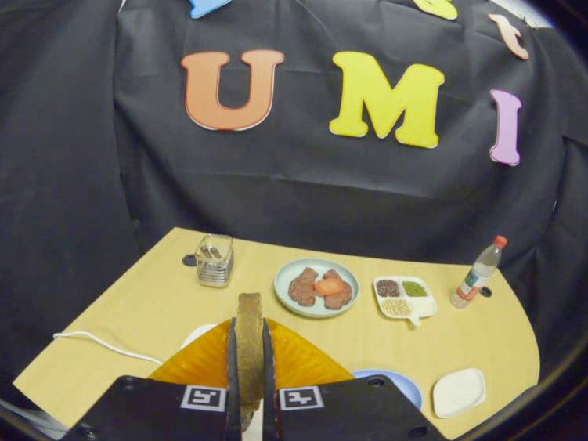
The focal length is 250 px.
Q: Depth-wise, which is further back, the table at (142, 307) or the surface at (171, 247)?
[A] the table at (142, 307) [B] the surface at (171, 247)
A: B
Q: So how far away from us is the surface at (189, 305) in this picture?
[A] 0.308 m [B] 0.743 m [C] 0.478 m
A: C
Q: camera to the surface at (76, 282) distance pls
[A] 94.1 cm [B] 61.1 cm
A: B
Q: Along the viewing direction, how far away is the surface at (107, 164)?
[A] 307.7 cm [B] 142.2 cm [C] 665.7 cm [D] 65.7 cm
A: D
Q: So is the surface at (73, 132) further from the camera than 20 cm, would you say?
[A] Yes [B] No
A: A
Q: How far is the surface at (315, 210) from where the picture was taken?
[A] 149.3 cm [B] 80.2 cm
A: B
